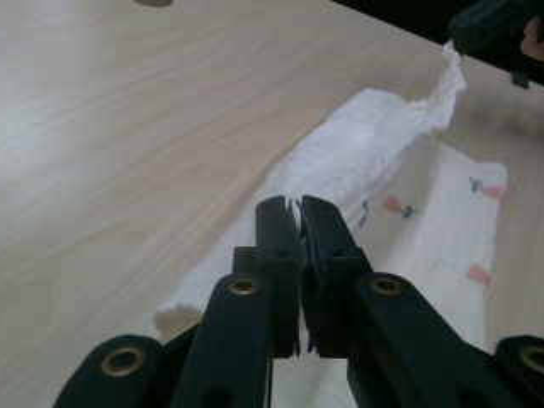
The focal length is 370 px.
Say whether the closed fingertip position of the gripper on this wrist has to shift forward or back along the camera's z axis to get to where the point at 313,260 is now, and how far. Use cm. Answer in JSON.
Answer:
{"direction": "back", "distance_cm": 2.8}

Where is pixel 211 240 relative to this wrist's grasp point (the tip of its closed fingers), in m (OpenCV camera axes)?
(-0.042, 0.015, 0.110)

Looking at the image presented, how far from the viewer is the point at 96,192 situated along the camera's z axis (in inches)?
9.07

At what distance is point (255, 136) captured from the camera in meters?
0.30

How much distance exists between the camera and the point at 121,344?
60 mm

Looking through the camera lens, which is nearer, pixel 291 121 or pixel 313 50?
pixel 291 121

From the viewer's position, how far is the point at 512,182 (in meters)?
0.33

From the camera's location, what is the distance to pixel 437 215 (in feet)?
0.91

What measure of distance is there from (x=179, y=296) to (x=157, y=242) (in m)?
0.04

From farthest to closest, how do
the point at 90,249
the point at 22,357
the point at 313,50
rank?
1. the point at 313,50
2. the point at 90,249
3. the point at 22,357

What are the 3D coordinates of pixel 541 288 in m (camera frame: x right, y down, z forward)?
(0.178, 0.056, 0.248)

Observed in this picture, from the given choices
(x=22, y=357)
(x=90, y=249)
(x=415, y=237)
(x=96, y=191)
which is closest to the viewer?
(x=22, y=357)

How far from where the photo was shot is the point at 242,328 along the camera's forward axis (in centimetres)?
6.0

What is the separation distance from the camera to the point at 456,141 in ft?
1.17

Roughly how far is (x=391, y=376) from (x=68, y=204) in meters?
0.22

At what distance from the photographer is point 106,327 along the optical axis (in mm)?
176

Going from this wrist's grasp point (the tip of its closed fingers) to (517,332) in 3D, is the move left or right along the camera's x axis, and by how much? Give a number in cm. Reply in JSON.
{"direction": "right", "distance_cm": 13.9}

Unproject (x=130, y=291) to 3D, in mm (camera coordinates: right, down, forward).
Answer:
(-75, 46, 191)

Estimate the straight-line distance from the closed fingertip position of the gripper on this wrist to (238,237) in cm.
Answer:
11.6

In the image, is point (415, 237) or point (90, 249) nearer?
point (90, 249)

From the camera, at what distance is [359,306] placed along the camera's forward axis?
0.07 meters

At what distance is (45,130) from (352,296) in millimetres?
270

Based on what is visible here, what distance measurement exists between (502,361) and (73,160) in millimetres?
259

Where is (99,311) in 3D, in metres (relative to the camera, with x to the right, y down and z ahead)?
(-0.086, 0.054, 0.180)

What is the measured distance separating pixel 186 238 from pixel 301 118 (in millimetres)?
169

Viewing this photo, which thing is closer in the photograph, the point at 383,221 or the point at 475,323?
the point at 475,323
